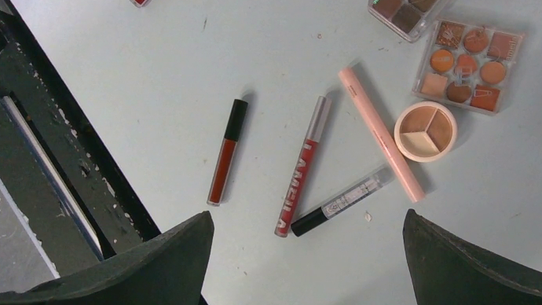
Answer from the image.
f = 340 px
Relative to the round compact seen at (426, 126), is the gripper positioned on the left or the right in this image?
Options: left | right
left
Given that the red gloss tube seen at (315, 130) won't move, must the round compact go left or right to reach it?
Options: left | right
left
